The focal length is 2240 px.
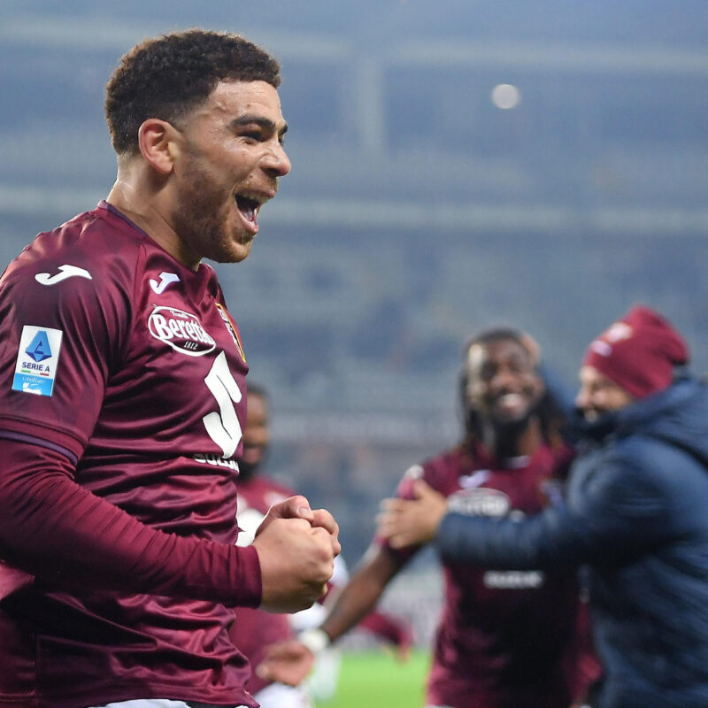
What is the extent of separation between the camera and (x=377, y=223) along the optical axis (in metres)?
54.7

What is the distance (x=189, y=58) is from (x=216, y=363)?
1.85 feet

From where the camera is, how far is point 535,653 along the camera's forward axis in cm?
851

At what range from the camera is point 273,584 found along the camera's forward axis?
3533mm

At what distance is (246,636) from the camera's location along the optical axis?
962 cm

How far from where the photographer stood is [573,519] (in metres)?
7.20

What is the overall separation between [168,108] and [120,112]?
0.17 metres

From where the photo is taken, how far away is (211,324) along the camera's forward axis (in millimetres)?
4086

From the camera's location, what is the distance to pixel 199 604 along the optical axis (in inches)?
152

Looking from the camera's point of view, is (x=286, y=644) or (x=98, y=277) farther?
(x=286, y=644)

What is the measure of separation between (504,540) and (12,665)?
3840mm

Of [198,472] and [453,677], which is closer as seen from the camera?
[198,472]

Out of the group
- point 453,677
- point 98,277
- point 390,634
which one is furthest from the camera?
point 390,634

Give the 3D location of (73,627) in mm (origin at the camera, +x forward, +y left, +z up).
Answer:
(3615, 454, -442)

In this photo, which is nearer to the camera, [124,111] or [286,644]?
[124,111]

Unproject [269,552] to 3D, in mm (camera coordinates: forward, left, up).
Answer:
(3598, 136, -320)

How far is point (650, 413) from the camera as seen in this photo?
22.8ft

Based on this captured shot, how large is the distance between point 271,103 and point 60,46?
5394cm

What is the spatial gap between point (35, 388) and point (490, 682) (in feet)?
17.6

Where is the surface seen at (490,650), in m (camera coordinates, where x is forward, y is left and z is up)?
(8.56, -0.52, -1.14)

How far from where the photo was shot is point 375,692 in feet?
70.9

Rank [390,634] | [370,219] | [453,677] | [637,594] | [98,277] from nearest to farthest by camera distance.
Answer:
[98,277]
[637,594]
[453,677]
[390,634]
[370,219]

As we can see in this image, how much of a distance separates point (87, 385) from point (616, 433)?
12.8ft
